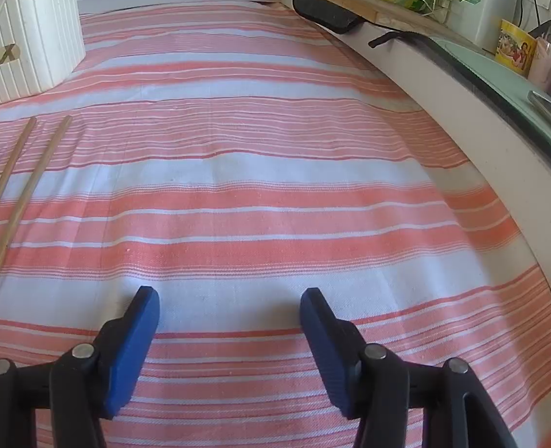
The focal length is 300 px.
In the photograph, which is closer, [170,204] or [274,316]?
[274,316]

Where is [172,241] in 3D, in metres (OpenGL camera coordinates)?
(-0.049, -0.009, -0.135)

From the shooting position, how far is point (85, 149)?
0.560ft

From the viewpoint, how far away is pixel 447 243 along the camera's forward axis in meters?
0.156

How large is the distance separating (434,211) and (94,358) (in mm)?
189

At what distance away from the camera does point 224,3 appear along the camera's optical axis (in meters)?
0.523

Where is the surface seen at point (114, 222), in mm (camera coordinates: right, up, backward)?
(-82, 0, -137)

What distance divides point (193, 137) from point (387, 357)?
0.565ft

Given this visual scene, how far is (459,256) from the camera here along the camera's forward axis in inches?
5.96

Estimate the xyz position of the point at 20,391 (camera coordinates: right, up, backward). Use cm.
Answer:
(-6.2, -4.4, -4.5)

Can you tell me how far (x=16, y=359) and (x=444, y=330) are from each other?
196 mm

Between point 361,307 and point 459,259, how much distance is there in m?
0.074

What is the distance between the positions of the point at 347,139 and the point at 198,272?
0.481 ft

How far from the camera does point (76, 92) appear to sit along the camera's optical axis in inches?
8.72

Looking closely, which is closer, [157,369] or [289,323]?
[157,369]

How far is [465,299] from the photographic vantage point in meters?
0.133

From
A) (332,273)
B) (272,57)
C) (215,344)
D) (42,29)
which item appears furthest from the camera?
(272,57)

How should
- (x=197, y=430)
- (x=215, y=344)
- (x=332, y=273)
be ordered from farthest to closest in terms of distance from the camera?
(x=332, y=273), (x=215, y=344), (x=197, y=430)

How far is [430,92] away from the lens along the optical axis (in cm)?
23.1

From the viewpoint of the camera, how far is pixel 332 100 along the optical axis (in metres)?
0.248

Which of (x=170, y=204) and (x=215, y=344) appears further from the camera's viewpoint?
(x=170, y=204)

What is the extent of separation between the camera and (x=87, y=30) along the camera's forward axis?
38.2cm

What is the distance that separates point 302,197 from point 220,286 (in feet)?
0.228
